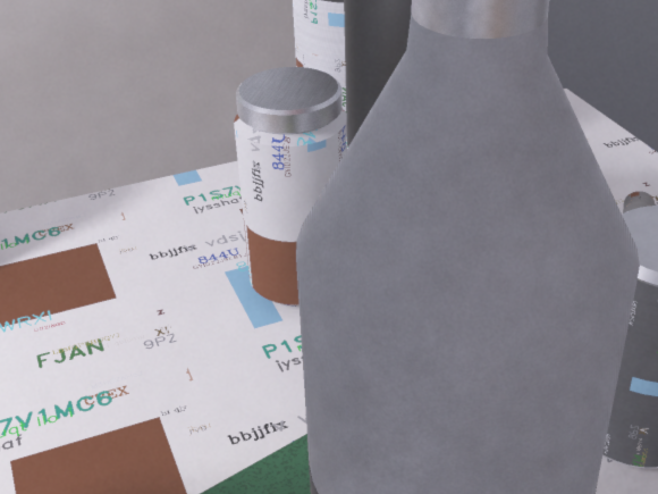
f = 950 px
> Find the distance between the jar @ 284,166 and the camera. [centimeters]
About 53.5cm.
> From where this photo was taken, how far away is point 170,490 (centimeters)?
Looks like 48.2cm.
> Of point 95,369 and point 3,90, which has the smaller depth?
The nearer one is point 95,369.
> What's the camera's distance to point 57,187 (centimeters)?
I'd say 98.4cm.
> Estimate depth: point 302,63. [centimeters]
Estimated at 65.1cm.
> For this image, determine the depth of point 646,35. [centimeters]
It's 263.9cm away.
